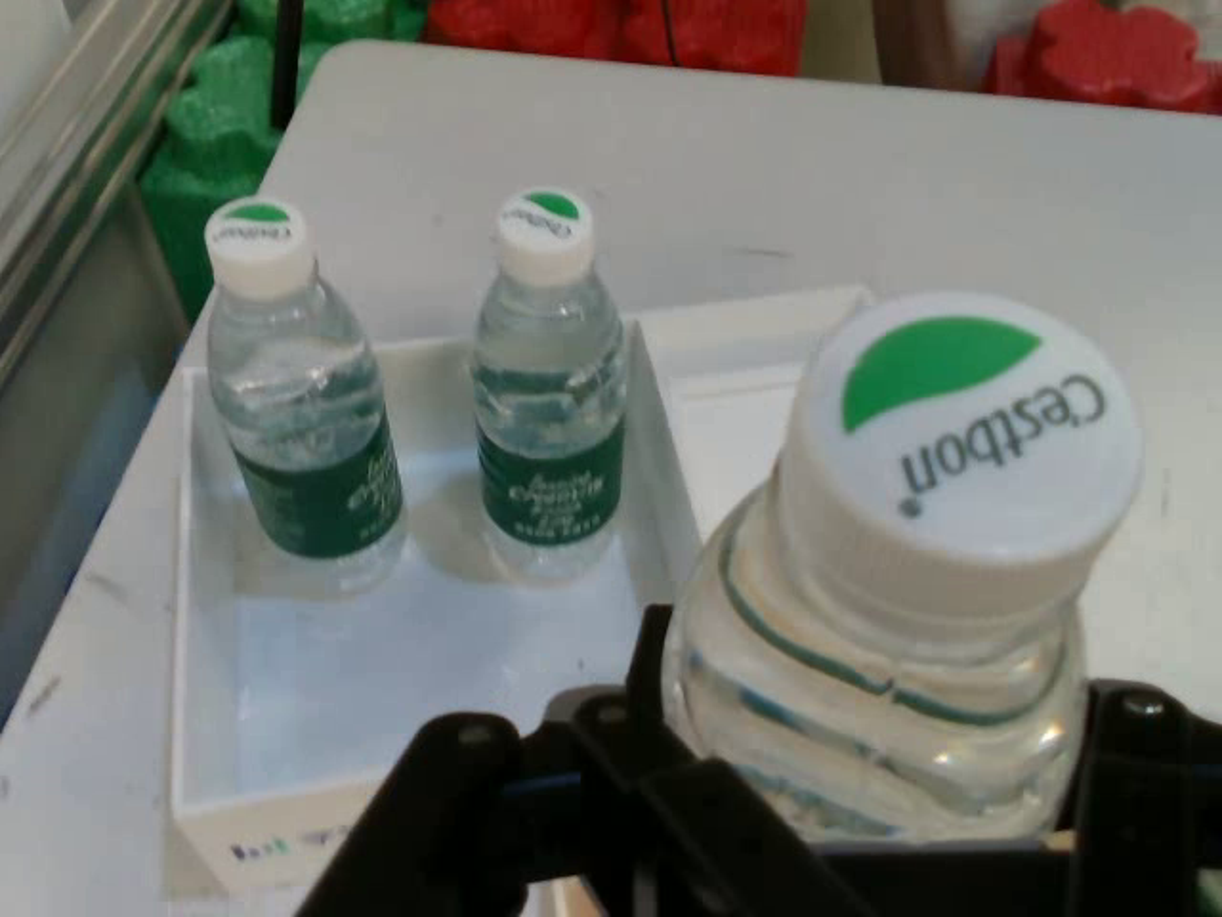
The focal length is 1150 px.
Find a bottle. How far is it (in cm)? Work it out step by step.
Location: (548, 373)
Edges: (474, 383), (625, 383)
Apparent size = 625 - 474 = 151 px
Real size ≈ 5.5 cm
Distance from the camera = focal length · real size / apparent size = 1150 · 5.5 / 151 = 41.9 cm
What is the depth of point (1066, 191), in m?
0.68
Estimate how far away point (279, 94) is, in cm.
75.4
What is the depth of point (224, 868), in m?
0.40
